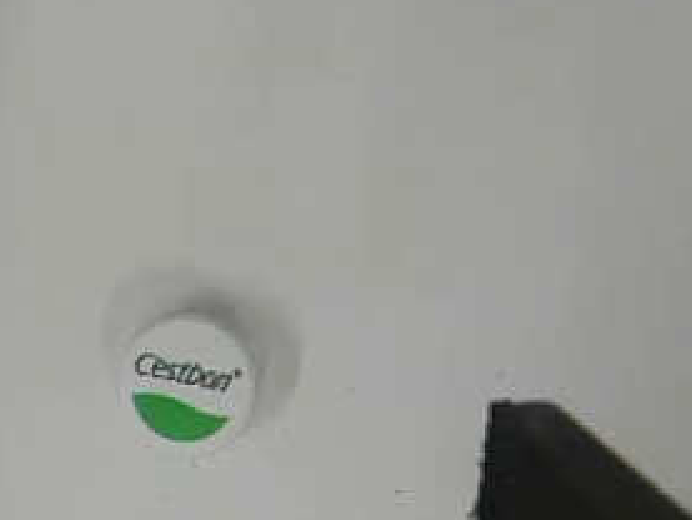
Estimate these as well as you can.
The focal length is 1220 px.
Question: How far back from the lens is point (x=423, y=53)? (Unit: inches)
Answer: 10.5in

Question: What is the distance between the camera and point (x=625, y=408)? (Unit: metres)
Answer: 0.269m

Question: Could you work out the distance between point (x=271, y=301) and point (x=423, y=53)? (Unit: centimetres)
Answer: 6.3cm

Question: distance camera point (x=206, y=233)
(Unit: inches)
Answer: 10.5in

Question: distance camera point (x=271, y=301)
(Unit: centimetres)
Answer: 26.8cm

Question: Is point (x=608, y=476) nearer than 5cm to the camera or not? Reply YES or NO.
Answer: NO

